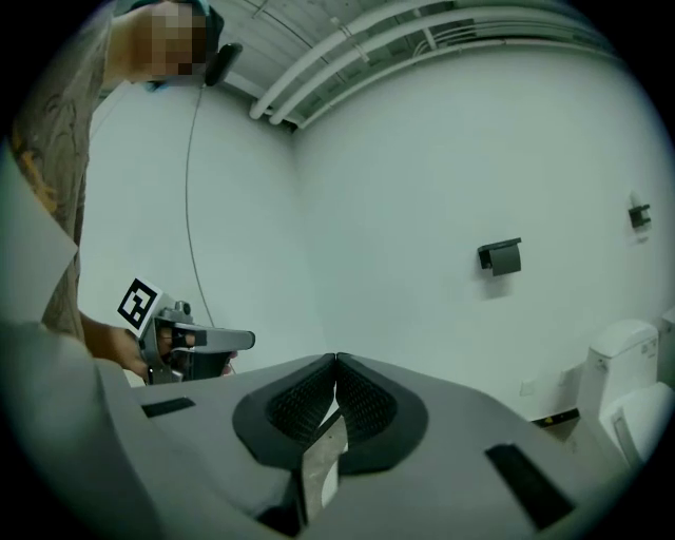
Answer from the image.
Depth-wise, how much farther is pixel (x=304, y=265) than pixel (x=416, y=306) (metres)?
0.385
Could you estimate how far pixel (x=435, y=226) is from the camera (metres)?
0.699
Guess how far pixel (x=206, y=190) is from the lens. (Unit: metres)
0.662
Estimate how far from the lens pixel (x=442, y=272) is. (Unit: metres)
0.686
How far apart, point to point, are pixel (x=239, y=198) and pixel (x=435, y=226) (metres)?
1.095
